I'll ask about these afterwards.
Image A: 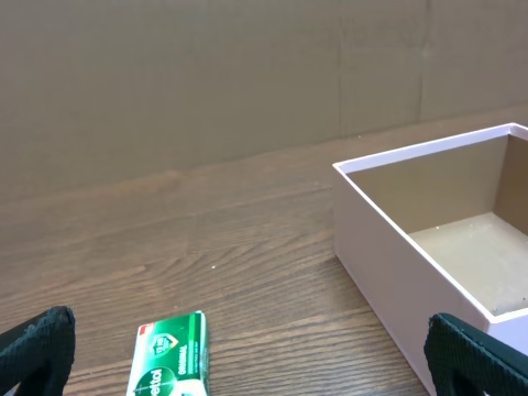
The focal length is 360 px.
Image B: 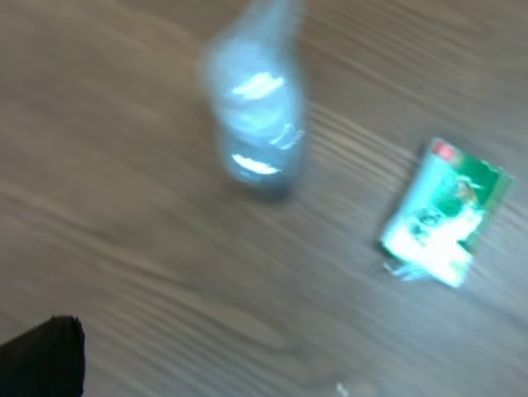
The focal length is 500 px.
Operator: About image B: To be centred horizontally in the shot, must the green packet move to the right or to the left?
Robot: left
